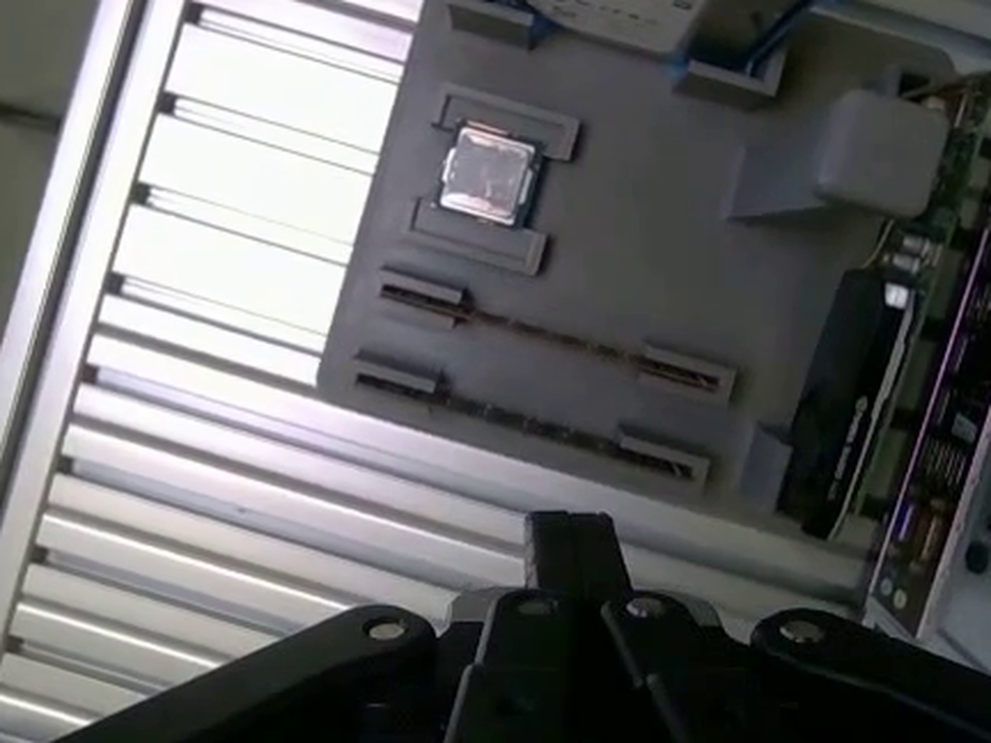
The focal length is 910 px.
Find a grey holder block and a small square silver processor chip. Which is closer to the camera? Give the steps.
Grey holder block: pixel (868, 154), depth ~ 23.2 cm
Small square silver processor chip: pixel (487, 184), depth ~ 35.7 cm
Comparison: 23.2 < 35.7
Closer to the camera: grey holder block
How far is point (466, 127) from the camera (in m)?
0.358
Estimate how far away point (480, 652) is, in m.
0.099
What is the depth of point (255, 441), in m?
0.379
